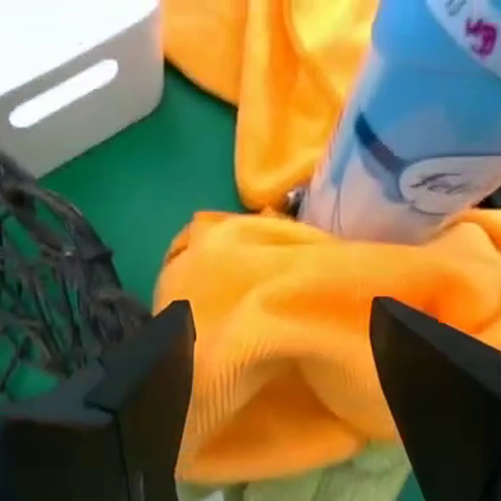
Prompt: to get to the blue-capped bottle, which way does the gripper go and how far on each axis
a. left: 2 inches, up: 2 inches, forward: 0 inches b. left: 2 inches, down: 2 inches, forward: 0 inches c. right: 2 inches, down: 2 inches, forward: 0 inches d. right: 2 inches, up: 2 inches, forward: 0 inches
Response: d. right: 2 inches, up: 2 inches, forward: 0 inches

Prompt: Estimate the straight-line distance from the gripper tips to the cloth seen at (280, 283).
a. 2 inches b. 1 inch
Response: a. 2 inches

